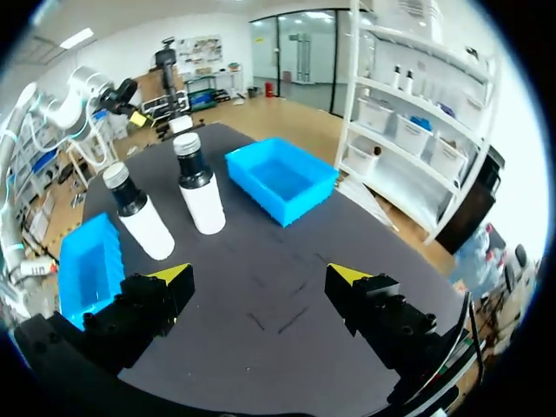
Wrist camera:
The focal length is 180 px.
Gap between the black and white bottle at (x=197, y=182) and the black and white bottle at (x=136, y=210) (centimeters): 5.0 cm
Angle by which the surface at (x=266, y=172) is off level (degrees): 2 deg
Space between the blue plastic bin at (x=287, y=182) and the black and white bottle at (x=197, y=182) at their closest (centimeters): 7.7 cm
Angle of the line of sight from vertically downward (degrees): 43 deg
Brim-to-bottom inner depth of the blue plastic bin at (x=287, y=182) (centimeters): 6.7 cm
